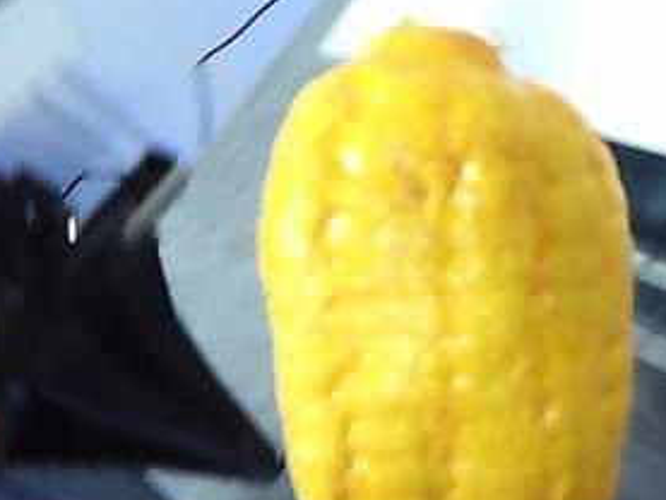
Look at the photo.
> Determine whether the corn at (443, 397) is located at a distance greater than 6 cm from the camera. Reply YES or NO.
YES
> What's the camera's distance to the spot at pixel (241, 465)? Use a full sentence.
The depth of the spot at pixel (241, 465) is 34.8 cm.
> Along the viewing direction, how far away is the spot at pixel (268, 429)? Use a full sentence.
The camera is separated from the spot at pixel (268, 429) by 71.5 cm.
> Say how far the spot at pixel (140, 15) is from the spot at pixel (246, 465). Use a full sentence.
The actual distance between the spot at pixel (140, 15) and the spot at pixel (246, 465) is close to 86.8 cm.
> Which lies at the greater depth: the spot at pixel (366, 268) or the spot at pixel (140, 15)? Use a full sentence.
Checking the spot at pixel (366, 268) against the spot at pixel (140, 15), the farther from the camera turns out to be the spot at pixel (140, 15).
